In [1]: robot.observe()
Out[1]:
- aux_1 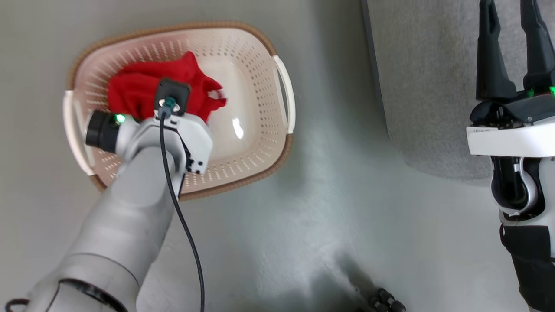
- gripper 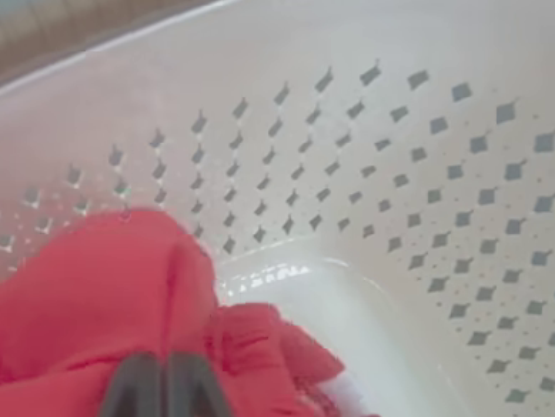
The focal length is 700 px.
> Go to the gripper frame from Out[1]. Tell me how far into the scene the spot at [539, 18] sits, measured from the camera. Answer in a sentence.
I'd estimate 6.6 inches.
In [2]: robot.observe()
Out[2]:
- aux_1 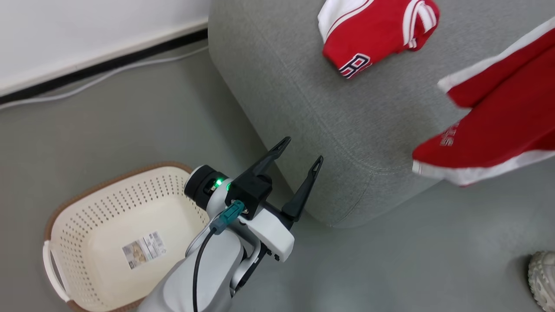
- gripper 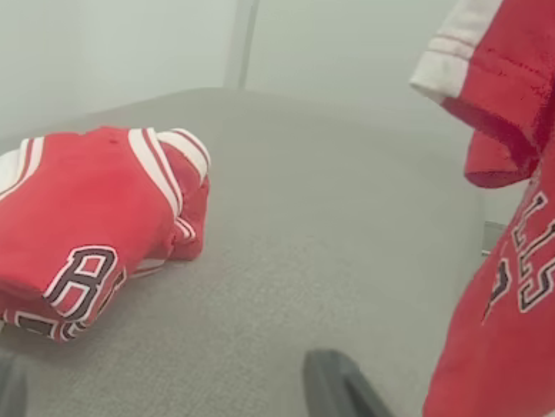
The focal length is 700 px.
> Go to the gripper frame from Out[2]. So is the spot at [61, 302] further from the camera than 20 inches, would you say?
No
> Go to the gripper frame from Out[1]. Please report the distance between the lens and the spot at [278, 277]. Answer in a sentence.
The depth is 10.8 inches.
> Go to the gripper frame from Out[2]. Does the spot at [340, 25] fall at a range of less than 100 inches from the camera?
Yes
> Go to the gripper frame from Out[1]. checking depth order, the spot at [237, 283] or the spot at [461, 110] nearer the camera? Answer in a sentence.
The closer one is the spot at [461, 110].
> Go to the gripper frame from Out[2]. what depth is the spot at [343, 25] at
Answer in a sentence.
The spot at [343, 25] sits about 58.4 inches away.
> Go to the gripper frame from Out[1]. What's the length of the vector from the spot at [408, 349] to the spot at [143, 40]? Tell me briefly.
Estimated: 6.6 inches.
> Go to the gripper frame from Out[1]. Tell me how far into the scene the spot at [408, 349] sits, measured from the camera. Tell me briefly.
Approximately 10.8 inches.
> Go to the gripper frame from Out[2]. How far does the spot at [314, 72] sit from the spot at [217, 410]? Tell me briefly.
roughly 49.6 inches
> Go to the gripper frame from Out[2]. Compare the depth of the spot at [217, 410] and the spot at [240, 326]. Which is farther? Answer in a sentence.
It's the spot at [240, 326].
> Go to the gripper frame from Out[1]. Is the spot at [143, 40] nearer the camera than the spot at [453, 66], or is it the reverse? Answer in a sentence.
That's the spot at [143, 40].
